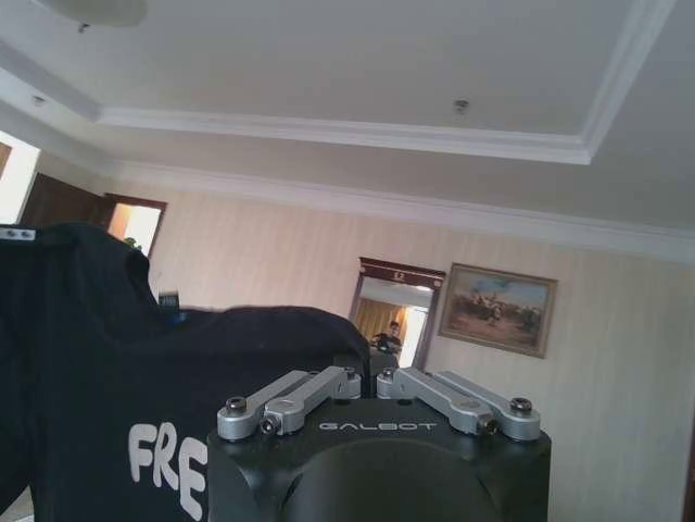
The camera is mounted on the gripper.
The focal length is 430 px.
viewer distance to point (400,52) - 2.04 m
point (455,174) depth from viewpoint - 3.00 m
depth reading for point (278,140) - 3.18 m
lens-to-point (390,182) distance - 3.45 m
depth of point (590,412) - 2.95 m
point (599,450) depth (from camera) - 2.89 m
